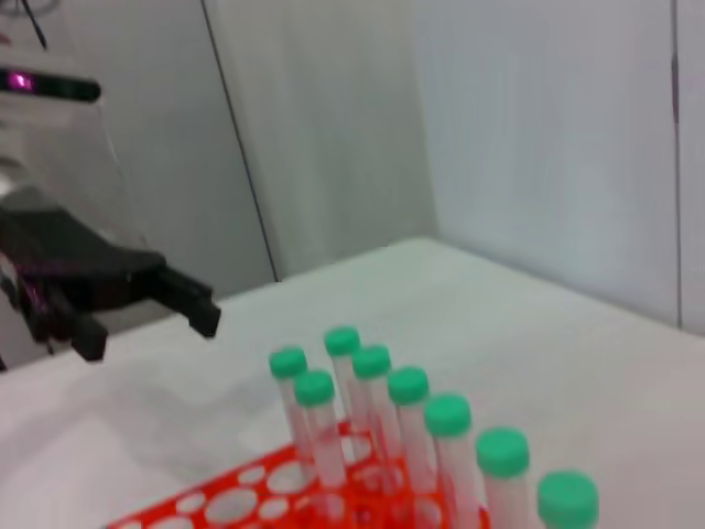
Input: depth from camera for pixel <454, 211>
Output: 0.840 meters.
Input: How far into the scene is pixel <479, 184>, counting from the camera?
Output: 0.772 meters.
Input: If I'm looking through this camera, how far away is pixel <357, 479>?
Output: 0.357 meters.
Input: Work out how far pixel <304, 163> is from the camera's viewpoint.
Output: 1.582 meters.
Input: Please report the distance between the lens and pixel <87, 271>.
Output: 0.415 meters.
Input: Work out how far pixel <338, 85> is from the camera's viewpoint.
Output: 1.317 meters.
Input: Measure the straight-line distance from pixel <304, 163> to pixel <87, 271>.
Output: 1.194 meters.
